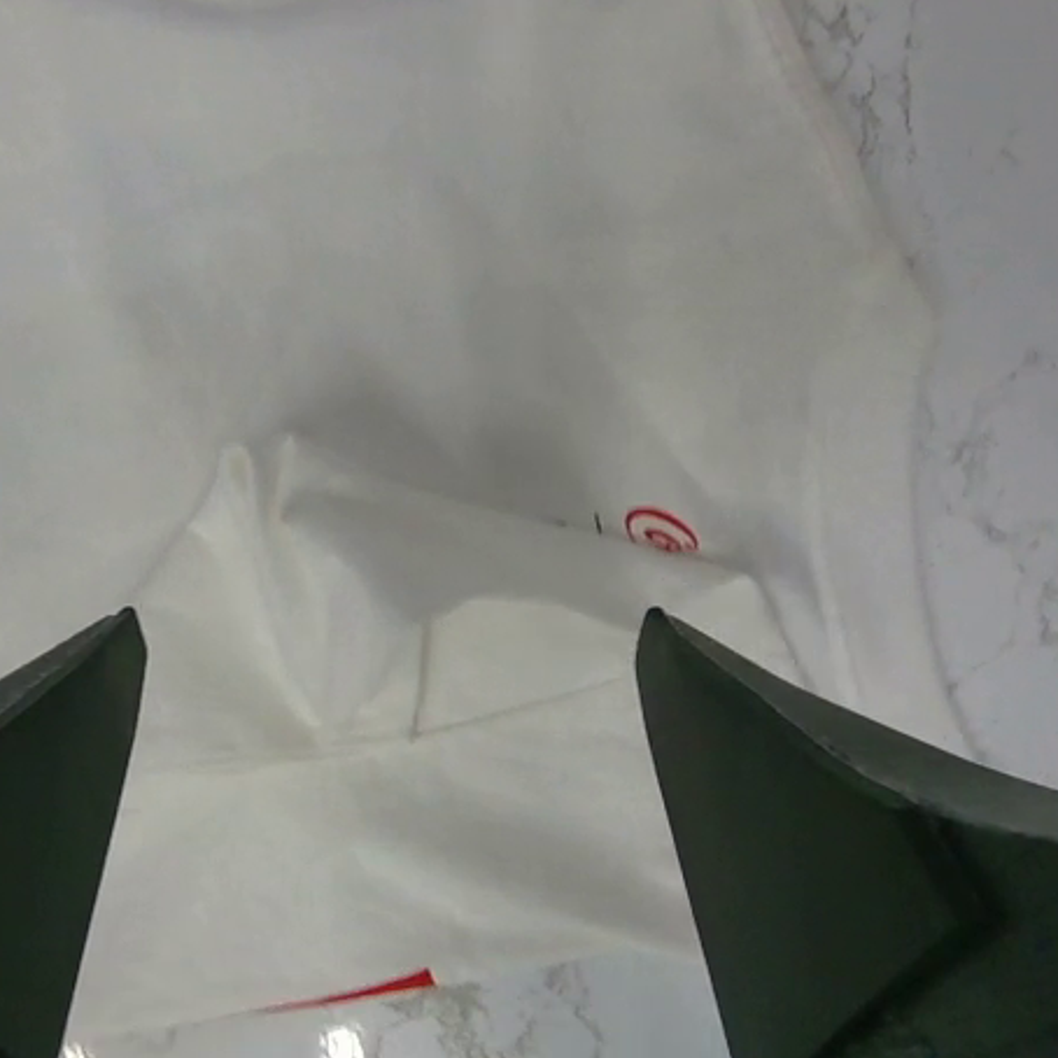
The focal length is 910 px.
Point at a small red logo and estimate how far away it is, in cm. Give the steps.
Position in the image: (662, 530)
Edge pixels: (624, 516), (697, 542)
Span in the image = √((697 - 624)² + (542 - 516)²) = 77 px
Real span ≈ 2.2 cm
Depth = focal length · real span / span in the image = 910 · 2.2 / 77 = 26.0 cm
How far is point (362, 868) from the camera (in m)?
0.30
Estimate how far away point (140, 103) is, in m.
0.27
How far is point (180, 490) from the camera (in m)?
0.29
